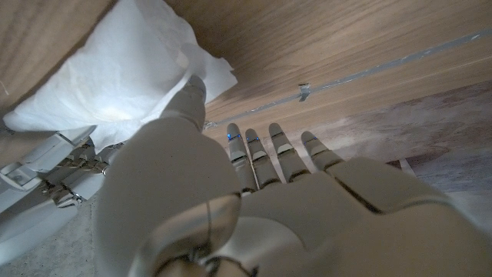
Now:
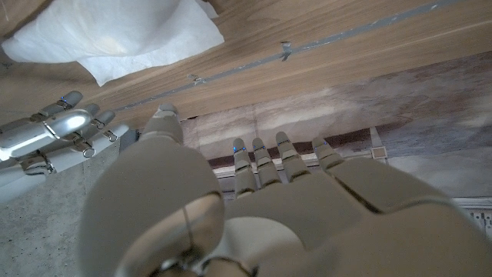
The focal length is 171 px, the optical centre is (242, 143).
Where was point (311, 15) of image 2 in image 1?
[335, 58]
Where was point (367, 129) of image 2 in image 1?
[397, 162]
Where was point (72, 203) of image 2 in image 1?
[77, 252]
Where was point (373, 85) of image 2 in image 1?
[396, 113]
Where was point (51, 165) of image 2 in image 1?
moved
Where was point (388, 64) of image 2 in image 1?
[412, 92]
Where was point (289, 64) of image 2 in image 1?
[306, 102]
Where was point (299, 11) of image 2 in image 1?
[322, 56]
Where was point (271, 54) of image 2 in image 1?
[287, 95]
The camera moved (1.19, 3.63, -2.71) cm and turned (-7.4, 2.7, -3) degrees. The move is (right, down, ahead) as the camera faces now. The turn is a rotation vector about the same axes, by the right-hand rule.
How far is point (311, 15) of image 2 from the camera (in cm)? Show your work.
In image 1: (335, 58)
Lens distortion: small, but non-square pixels can throw off triangulation
Estimated depth ≈ 19.1 cm
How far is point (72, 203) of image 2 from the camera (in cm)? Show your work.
In image 1: (77, 252)
Lens distortion: small, but non-square pixels can throw off triangulation
Estimated depth ≈ 62.7 cm
